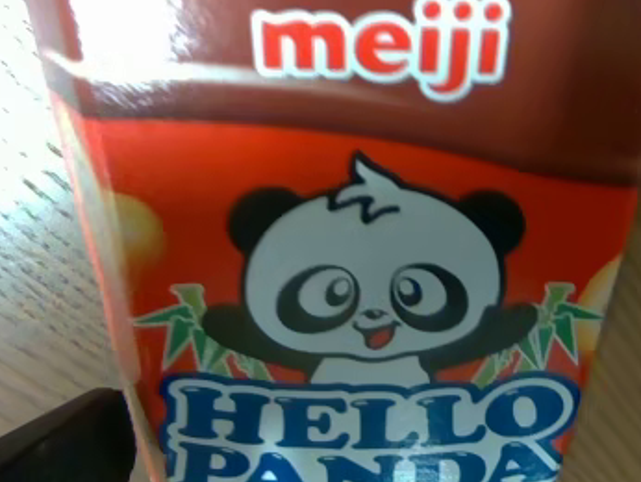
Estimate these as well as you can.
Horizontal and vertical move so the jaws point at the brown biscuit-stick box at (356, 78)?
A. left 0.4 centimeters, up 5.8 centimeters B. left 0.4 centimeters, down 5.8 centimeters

A. left 0.4 centimeters, up 5.8 centimeters

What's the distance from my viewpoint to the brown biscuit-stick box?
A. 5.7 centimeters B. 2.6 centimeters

A. 5.7 centimeters

